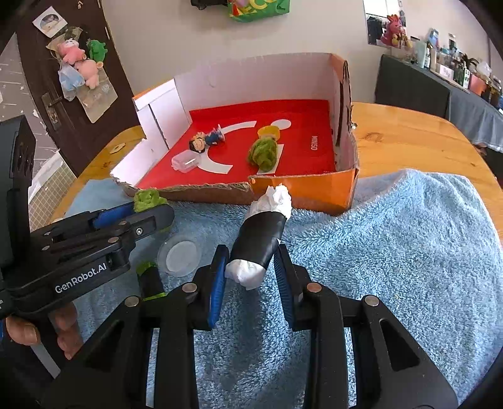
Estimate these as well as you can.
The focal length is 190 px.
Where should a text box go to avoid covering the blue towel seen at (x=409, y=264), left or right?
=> left
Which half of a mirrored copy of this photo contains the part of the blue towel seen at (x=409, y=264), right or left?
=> left
